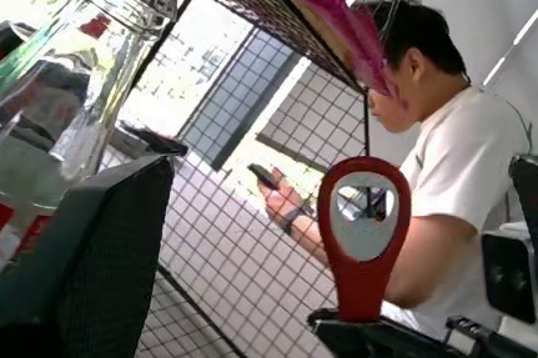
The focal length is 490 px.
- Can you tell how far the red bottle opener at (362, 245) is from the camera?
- 0.196 meters
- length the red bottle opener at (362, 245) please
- 0.066 meters
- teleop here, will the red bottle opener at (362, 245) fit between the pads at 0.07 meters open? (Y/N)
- Y
